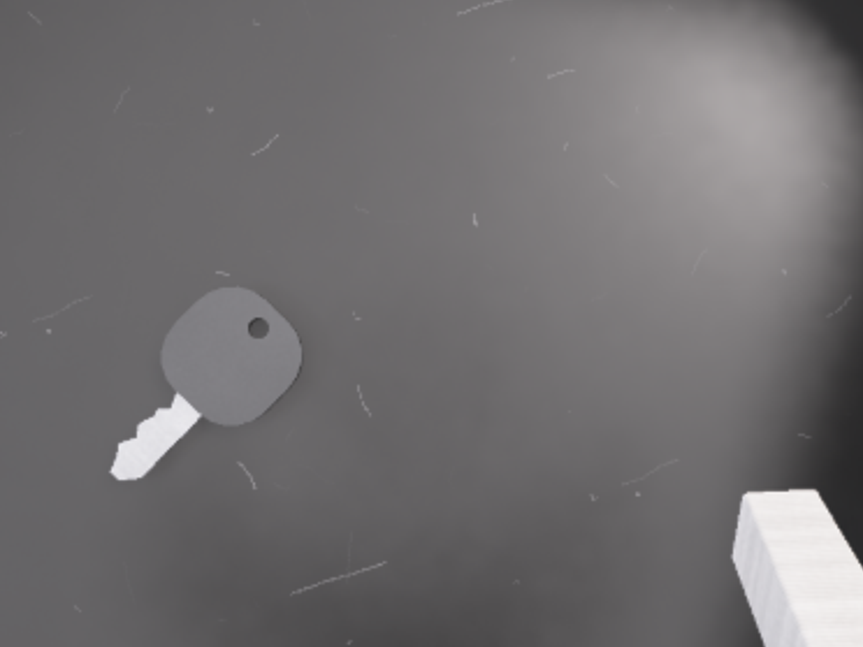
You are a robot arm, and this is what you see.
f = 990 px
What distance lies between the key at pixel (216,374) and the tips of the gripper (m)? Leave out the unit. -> 0.075
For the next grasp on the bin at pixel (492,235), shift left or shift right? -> right
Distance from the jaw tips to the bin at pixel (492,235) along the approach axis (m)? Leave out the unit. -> 0.083
